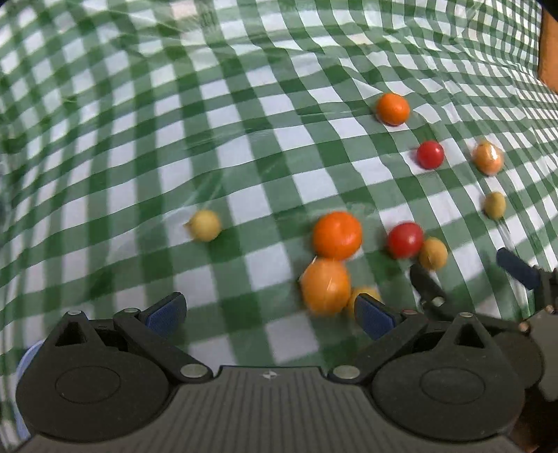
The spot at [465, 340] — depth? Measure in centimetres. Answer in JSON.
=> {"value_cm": 7}
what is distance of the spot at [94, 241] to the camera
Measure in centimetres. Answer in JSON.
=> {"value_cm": 20}
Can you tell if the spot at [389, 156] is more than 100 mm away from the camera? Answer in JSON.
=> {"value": true}
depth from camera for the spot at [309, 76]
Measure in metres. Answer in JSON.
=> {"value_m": 0.27}
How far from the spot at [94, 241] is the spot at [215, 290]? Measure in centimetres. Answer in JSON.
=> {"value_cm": 13}
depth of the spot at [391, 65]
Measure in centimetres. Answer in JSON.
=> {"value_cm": 28}
